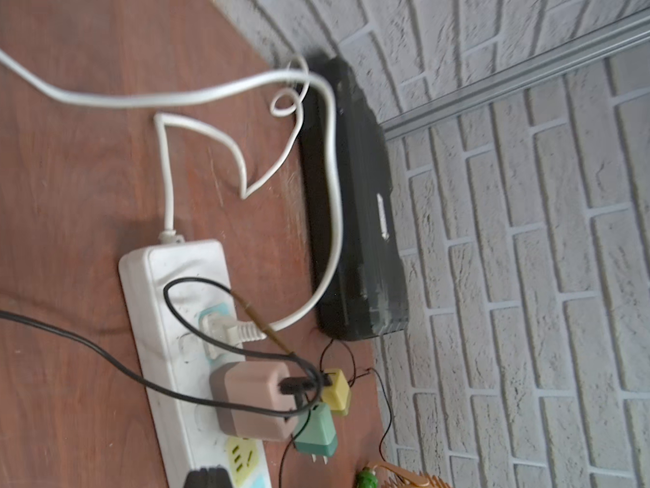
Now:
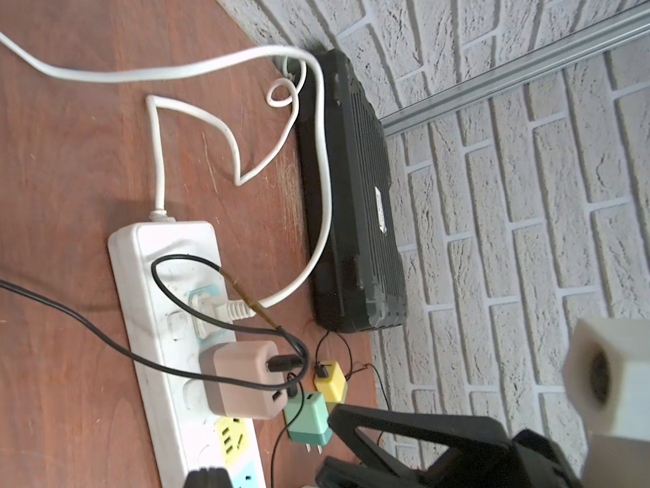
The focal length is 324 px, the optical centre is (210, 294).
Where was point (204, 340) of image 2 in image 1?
[214, 360]
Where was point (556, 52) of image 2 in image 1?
[557, 58]
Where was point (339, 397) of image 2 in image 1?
[343, 405]
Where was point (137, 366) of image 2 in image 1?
[149, 390]
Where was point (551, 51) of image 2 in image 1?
[552, 57]
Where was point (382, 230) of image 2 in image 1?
[385, 237]
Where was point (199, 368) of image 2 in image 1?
[210, 391]
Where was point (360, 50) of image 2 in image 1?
[362, 57]
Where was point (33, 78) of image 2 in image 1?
[44, 104]
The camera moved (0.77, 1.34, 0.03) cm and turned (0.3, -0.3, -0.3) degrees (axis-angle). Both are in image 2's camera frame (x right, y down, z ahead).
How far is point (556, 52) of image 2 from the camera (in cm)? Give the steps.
In image 1: (557, 58)
Lens distortion: small, but non-square pixels can throw off triangulation
Depth by eye ≈ 53.1 cm
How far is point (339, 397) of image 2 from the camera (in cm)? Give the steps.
In image 1: (343, 405)
Lens distortion: small, but non-square pixels can throw off triangulation
Depth by eye ≈ 42.3 cm
